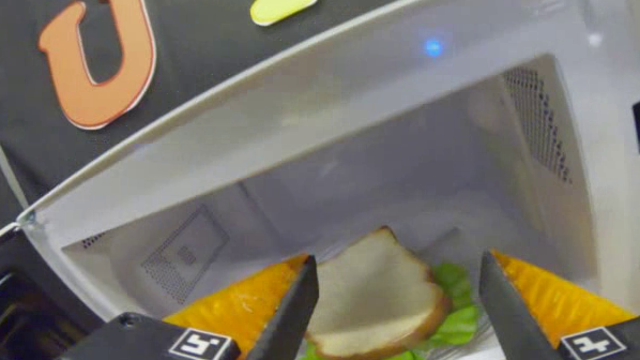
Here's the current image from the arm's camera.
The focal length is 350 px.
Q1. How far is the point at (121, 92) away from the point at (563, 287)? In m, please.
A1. The distance is about 0.658m.

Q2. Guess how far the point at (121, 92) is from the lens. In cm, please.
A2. Estimated at 52.9cm.

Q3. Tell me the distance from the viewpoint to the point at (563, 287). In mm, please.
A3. About 96mm from the camera.

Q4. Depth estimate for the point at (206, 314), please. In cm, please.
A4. The depth is 10.4cm.

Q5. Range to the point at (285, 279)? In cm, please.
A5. It's about 13.5cm away.

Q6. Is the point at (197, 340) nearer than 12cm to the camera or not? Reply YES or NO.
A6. YES

